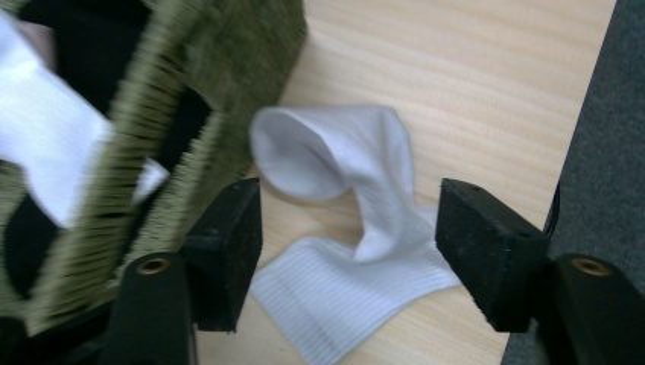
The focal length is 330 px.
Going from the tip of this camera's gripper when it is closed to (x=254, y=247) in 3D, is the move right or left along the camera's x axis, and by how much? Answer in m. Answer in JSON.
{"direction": "left", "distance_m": 0.027}

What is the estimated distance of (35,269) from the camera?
20.3 centimetres

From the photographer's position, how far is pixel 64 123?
19.4cm

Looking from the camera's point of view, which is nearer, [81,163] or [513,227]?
[513,227]

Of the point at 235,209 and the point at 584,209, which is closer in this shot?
the point at 235,209

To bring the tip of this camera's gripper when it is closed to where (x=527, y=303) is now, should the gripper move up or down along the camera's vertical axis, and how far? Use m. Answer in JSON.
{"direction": "down", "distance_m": 0.020}

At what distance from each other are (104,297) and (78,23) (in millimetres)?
213

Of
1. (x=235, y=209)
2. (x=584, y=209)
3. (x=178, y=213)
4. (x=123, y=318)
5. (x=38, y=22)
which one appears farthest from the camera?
(x=584, y=209)

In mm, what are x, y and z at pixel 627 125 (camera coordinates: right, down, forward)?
(752, -140, 809)

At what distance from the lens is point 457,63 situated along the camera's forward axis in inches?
8.32

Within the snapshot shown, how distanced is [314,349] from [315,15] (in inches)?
8.42

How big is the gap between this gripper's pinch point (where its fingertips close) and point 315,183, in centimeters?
9.0

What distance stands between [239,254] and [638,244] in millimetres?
1049

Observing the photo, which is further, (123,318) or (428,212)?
(428,212)

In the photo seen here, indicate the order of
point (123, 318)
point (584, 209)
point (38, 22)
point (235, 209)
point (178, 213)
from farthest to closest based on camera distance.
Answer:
1. point (584, 209)
2. point (38, 22)
3. point (178, 213)
4. point (235, 209)
5. point (123, 318)

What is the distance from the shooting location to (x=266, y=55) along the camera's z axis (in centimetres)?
17.0

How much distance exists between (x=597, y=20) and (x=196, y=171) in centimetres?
25.5

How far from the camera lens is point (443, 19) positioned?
215mm

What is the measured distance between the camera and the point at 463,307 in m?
0.196

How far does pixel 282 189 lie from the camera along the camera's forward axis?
0.203 meters

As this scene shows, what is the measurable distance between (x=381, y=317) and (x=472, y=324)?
5.4 centimetres

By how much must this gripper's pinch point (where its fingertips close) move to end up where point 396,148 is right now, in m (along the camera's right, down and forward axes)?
(0.035, -0.027, 0.082)

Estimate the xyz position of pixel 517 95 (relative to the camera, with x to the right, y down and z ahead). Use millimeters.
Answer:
(123, -55, 206)

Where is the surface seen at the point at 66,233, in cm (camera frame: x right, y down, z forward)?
(-7.3, 1.5, 9.4)

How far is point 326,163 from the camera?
0.197m

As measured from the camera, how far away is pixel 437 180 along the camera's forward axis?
20.5cm

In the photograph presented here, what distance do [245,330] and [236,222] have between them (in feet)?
0.503
